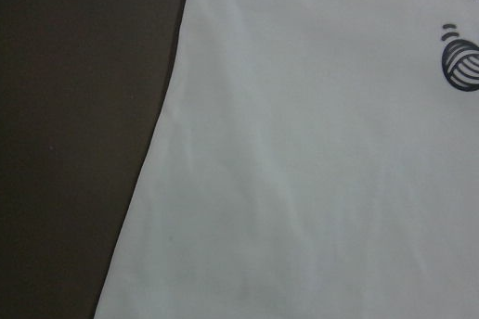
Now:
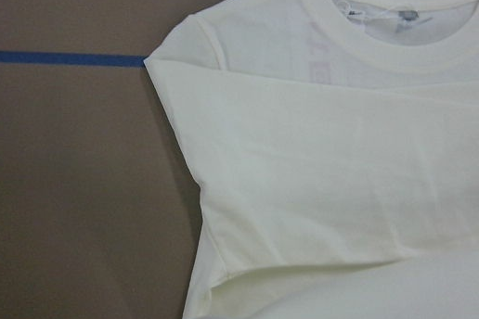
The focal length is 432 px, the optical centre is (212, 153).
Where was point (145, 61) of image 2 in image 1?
out of view
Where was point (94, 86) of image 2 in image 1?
out of view
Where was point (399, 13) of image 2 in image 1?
out of view
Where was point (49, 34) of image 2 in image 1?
out of view
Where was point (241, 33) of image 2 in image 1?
out of view
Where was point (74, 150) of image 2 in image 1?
out of view
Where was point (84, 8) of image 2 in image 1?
out of view
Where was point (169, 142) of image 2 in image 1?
out of view
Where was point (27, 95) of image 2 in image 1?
out of view
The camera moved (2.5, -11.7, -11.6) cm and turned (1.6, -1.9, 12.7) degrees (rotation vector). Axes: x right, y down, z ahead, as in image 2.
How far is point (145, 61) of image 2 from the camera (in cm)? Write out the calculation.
Match in image 1: out of view, so can't triangulate
Estimated depth ≈ 36.5 cm
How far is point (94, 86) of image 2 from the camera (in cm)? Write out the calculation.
Match in image 1: out of view, so can't triangulate
Estimated depth ≈ 36.0 cm
